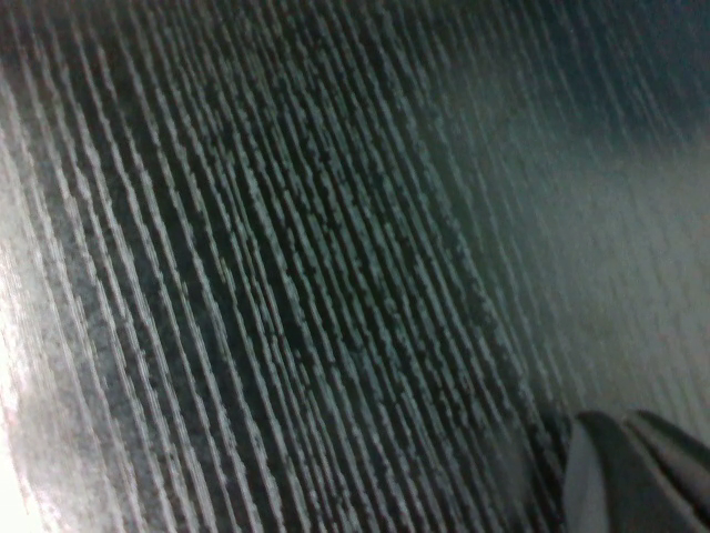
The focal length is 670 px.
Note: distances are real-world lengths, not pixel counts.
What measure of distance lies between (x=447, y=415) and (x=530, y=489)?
0.068 ft

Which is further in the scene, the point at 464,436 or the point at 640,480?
the point at 464,436

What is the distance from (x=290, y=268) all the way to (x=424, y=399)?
0.121ft

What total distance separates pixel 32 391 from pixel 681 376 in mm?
127

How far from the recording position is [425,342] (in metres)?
0.133

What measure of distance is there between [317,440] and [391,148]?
0.061m

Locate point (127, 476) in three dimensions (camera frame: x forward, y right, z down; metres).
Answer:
(0.129, -0.043, 0.037)

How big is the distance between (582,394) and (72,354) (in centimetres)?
10.0

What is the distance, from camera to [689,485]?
9.3cm

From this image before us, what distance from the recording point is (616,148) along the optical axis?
141 mm

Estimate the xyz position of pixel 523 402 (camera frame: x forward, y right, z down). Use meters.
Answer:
(0.132, 0.033, 0.024)

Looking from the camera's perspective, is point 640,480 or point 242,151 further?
point 242,151

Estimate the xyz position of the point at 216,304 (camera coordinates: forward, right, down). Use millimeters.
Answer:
(133, -27, 5)

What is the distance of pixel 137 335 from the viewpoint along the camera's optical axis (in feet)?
0.435

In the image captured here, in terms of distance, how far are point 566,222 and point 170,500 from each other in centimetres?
9.6

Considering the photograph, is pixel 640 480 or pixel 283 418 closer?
pixel 640 480

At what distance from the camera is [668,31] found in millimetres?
146

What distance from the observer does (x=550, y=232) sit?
13.9cm

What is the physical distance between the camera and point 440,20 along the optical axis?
145 millimetres

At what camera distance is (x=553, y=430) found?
0.131m

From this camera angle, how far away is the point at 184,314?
0.133m
